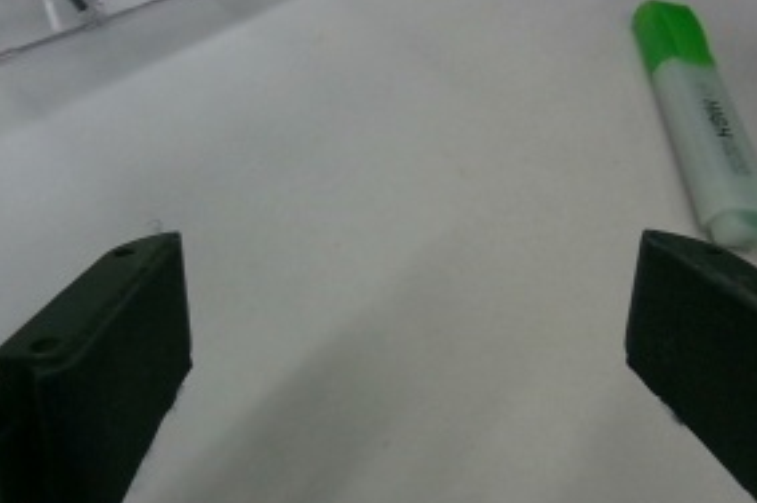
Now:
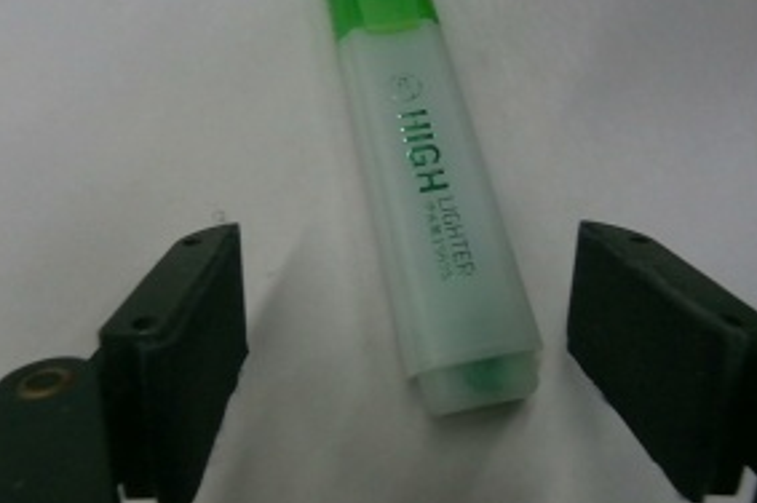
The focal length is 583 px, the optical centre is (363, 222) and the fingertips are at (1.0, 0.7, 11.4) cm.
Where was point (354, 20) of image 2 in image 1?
[672, 53]
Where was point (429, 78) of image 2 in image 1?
[717, 89]
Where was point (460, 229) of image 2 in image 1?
[740, 156]
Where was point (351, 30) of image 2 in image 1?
[669, 58]
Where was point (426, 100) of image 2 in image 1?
[717, 97]
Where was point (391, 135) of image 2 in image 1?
[698, 108]
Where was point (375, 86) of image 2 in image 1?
[687, 86]
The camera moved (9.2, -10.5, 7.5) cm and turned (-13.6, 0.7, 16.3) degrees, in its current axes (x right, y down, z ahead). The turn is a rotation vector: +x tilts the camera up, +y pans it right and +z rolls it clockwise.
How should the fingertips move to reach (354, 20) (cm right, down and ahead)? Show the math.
Match in image 1: (672, 53)
Lens distortion: small
Corrected for the turn = (672, 53) rotated by (13.6, -0.7, -16.3) degrees = (613, -201)
Shift in x = 613 - 354 = 259 px
Pixels from centre = 613 - 363 = 250 px
Depth = (focal length × move right - pixels from centre × move ahead) / shift = (583 × 9.2 - 250 × 7.5) / 259 = (5363.6 - 1875) / 259 = 3488.6 / 259 = 13.5 cm
Right of the camera = (x - centre x) × depth / focal length = (354 - 363) × 13.5 / 583 = -0.2 cm
Down from the camera = (y - centre y) × depth / focal length = (20 - 222) × 13.5 / 583 = -4.7 cm
Offset = (right, down, depth) - fingertips = (-0.2, -4.7, 13.5) - (1.0, 0.7, 11.4) = (-1.2, -5.4, 2.1) cm
If I closed now, would that point be between the fingertips? no
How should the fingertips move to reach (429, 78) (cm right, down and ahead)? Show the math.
Match in image 1: (717, 89)
Lens distortion: small
Corrected for the turn = (717, 89) rotated by (13.6, -0.7, -16.3) degrees = (668, -172)
Shift in y = -172 - 78 = -250 px
Pixels from centre = -172 - 222 = -394 px
Depth = (focal length × move down - pixels from centre × move ahead) / shift = (583 × (-10.5) - (-394) × 7.5) / (-250) = (-6121.5 - (-2955)) / (-250) = -3166.5 / (-250) = 12.7 cm
Right of the camera = (x - centre x) × depth / focal length = (429 - 363) × 12.7 / 583 = 1.4 cm
Down from the camera = (y - centre y) × depth / focal length = (78 - 222) × 12.7 / 583 = -3.1 cm
Offset = (right, down, depth) - fingertips = (1.4, -3.1, 12.7) - (1.0, 0.7, 11.4) = (0.4, -3.8, 1.3) cm
If I closed now, would that point be between the fingertips? no
